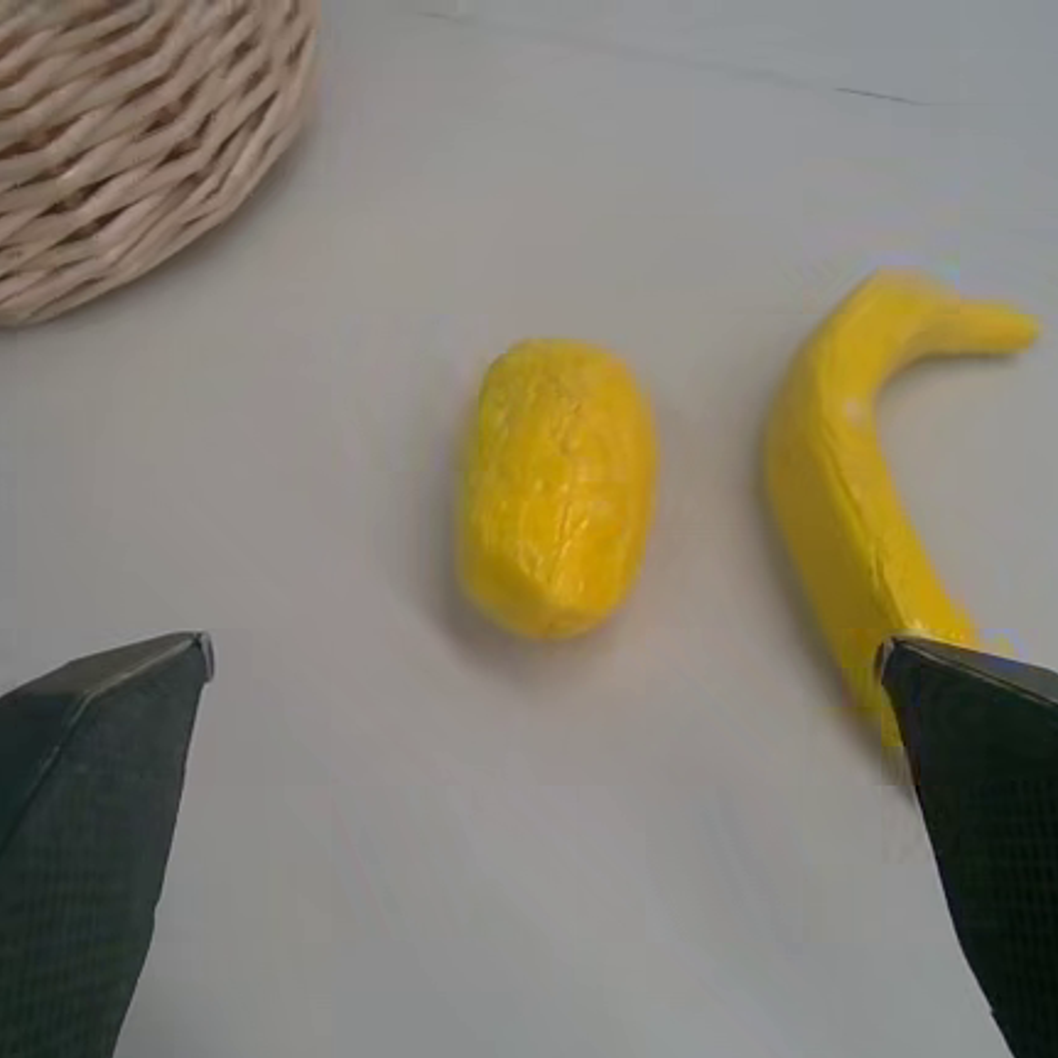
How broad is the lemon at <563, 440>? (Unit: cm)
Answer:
Looks like 4.4 centimeters.
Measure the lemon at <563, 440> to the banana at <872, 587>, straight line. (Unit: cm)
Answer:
Somewhere around 7.3 centimeters.
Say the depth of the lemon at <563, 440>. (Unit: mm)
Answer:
213 millimeters or so.
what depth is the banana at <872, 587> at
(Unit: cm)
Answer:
The camera is 20.6 centimeters from the banana at <872, 587>.
